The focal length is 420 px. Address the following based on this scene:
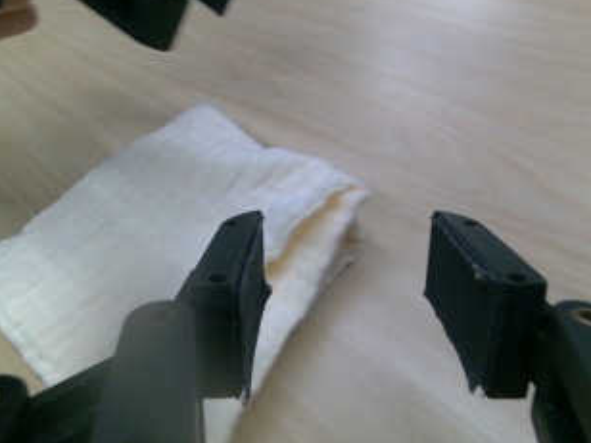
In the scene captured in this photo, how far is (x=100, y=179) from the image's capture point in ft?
0.73

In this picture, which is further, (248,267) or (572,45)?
(572,45)

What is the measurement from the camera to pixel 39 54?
378mm

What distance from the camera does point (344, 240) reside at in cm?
18.8

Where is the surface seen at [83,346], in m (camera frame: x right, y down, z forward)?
(-0.085, 0.050, 0.170)

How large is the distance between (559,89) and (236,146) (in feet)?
0.59

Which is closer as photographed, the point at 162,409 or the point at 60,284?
the point at 162,409

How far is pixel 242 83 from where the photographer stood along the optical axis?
0.929 feet

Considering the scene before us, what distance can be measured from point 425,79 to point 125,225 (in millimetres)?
189

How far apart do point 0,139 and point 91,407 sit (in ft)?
1.03

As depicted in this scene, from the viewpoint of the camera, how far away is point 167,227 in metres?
0.20

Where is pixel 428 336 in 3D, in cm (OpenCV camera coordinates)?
(5.1, 4.4, 15.7)

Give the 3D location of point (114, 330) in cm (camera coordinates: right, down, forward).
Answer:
(-7.4, 4.5, 17.4)

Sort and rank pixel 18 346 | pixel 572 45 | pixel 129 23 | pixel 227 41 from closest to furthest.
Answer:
pixel 129 23
pixel 18 346
pixel 572 45
pixel 227 41

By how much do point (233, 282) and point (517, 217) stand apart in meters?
0.15

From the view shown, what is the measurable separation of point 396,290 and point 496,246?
0.10m

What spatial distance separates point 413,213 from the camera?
19.2 cm

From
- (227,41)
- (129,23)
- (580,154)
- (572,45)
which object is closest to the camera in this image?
(129,23)

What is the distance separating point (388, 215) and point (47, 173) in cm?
21.6

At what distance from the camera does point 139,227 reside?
0.20 metres

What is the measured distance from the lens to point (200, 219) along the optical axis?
0.651 ft

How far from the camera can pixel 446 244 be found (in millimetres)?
86

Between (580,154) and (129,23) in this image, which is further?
(580,154)
